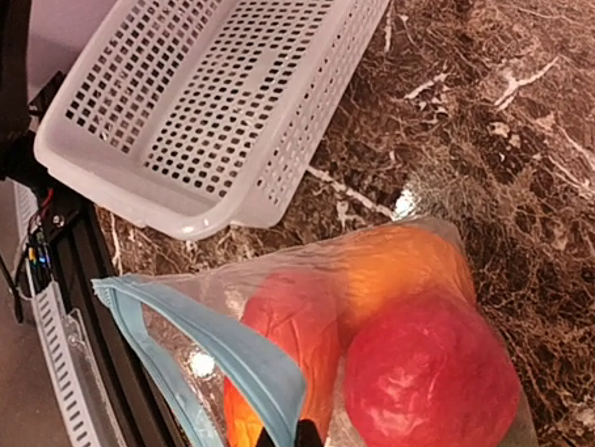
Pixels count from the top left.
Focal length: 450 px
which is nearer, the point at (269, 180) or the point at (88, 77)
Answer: the point at (269, 180)
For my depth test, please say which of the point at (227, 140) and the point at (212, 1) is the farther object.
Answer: the point at (212, 1)
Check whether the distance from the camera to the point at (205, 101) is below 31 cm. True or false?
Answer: false
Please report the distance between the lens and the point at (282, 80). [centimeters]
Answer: 39.1 cm
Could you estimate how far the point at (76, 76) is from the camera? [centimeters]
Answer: 37.4 cm
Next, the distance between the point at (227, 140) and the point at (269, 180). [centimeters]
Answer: 12.2 cm
